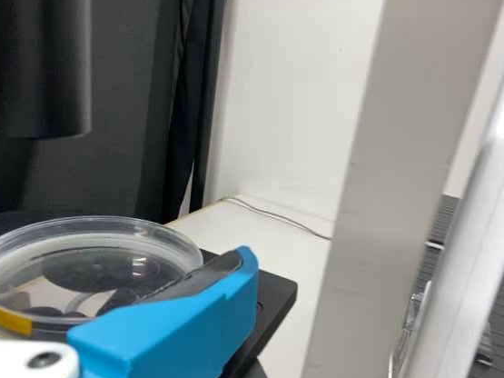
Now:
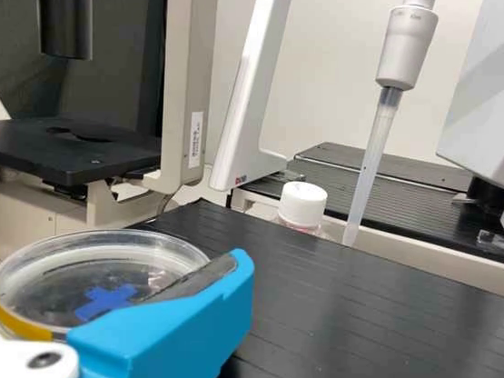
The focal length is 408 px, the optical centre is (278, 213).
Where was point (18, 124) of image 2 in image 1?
out of view
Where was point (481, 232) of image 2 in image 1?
out of view
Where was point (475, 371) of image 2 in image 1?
out of view
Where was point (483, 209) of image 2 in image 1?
out of view
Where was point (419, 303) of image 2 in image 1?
out of view
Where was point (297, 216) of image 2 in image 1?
out of view
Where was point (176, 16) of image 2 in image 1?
out of view
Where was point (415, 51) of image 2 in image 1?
out of view
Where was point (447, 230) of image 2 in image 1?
out of view
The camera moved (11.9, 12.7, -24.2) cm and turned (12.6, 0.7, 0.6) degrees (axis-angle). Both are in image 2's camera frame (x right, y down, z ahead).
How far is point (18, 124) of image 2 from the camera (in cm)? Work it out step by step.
Match in image 1: out of view, so can't triangulate
Depth by eye ≈ 45.2 cm
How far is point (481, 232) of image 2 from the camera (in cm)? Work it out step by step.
Match in image 1: out of view, so can't triangulate
Depth by eye ≈ 40.3 cm
